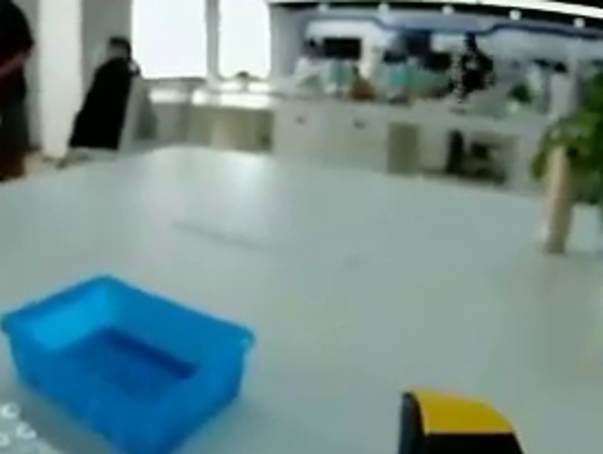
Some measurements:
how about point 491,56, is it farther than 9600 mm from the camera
No.

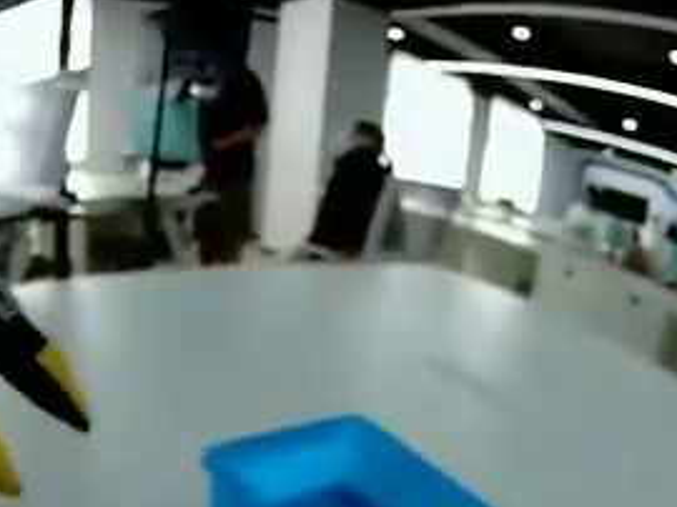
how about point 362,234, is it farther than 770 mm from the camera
Yes.

